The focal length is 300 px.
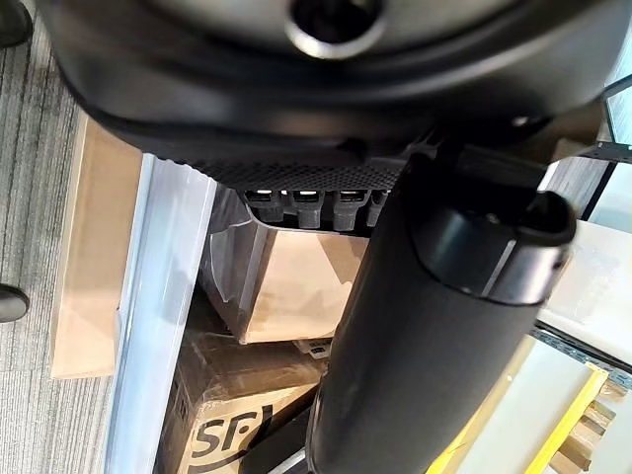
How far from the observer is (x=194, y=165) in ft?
0.23

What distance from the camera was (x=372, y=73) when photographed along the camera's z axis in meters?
0.05

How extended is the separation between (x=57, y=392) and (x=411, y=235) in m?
0.84

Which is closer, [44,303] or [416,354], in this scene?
[416,354]

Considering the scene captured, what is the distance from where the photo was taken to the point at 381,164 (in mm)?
73

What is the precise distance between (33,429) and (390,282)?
2.932 feet

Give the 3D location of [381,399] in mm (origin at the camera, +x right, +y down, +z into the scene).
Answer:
(14, 40, 80)

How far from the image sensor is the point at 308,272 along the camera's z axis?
0.29 metres

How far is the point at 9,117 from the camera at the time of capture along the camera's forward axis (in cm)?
46.3

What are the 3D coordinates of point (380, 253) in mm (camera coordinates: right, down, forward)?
(12, 1, 71)

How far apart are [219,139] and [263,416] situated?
0.969 ft

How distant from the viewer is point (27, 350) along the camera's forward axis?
563 millimetres

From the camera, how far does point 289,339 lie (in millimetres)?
312

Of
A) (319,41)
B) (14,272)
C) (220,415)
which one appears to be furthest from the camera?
(14,272)

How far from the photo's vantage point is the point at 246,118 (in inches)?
2.14

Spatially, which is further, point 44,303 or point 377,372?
point 44,303

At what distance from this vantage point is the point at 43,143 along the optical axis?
496 mm

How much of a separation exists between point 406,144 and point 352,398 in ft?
0.23

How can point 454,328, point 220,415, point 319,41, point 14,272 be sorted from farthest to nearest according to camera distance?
1. point 14,272
2. point 220,415
3. point 454,328
4. point 319,41

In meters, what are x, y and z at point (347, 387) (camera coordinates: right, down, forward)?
(0.005, 0.040, 0.087)

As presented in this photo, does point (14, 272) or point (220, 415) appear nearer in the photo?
point (220, 415)

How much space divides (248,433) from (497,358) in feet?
0.95

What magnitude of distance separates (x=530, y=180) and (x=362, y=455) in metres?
0.09
